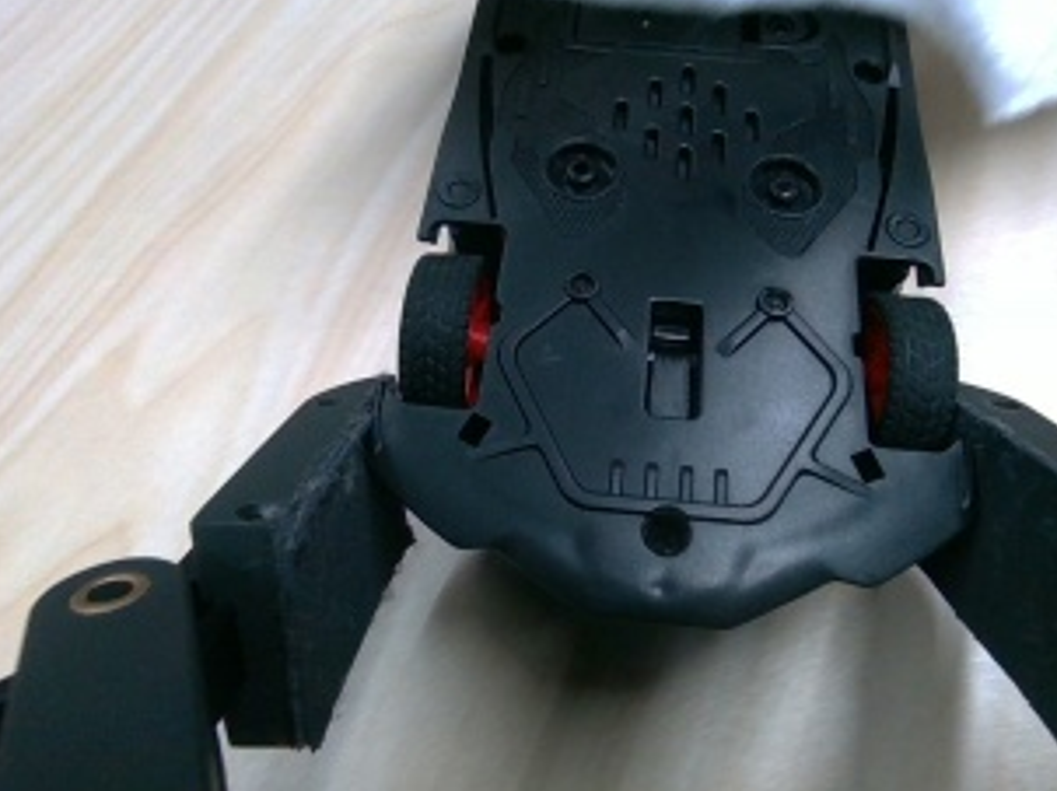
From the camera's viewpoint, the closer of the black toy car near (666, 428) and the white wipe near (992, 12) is the black toy car.
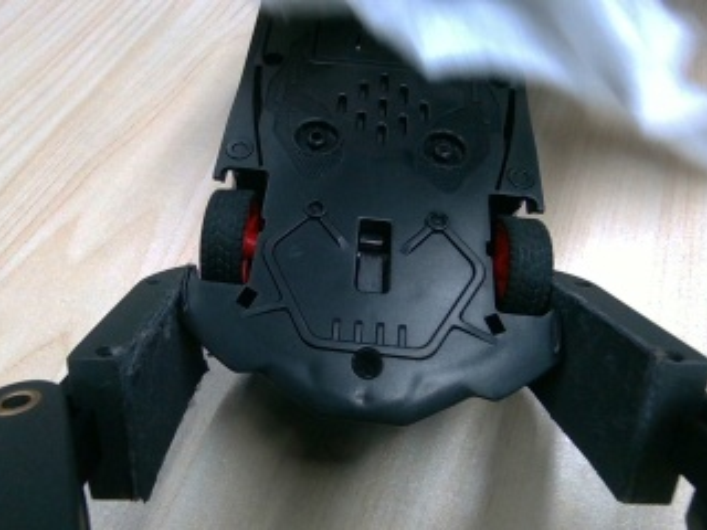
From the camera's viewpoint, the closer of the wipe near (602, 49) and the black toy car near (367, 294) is the black toy car.
